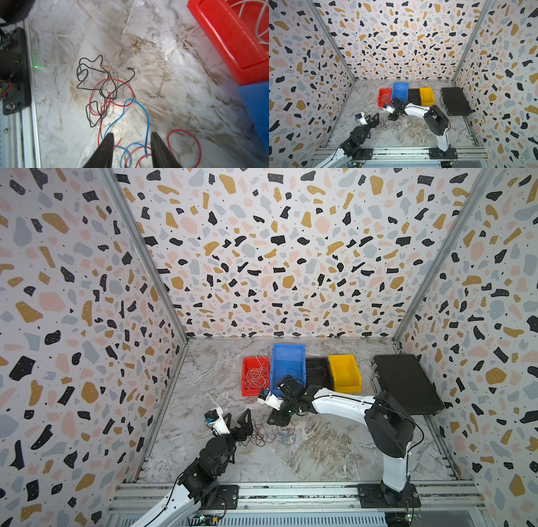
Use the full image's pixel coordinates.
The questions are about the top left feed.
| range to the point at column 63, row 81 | 19.7 centimeters. |
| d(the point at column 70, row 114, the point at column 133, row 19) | 20.8 centimeters. |
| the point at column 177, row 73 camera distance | 14.7 centimeters. |
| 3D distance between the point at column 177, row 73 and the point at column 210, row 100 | 5.6 centimeters. |
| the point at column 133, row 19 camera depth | 17.9 centimeters. |
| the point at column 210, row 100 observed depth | 13.2 centimeters. |
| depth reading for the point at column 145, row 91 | 15.4 centimeters. |
